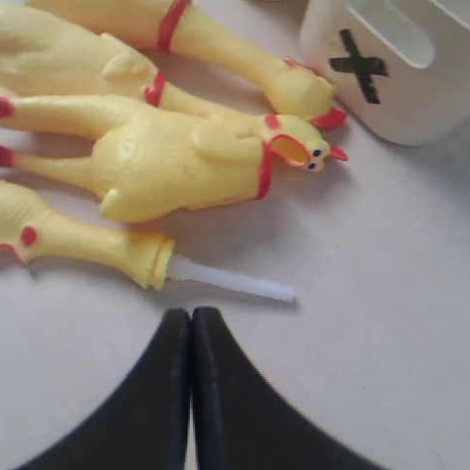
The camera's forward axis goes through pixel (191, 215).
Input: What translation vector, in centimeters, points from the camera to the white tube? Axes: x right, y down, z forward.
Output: (-0.6, 4.1, 35.6)
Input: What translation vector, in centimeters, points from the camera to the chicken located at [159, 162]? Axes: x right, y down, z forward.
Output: (-2.1, -3.4, 31.1)
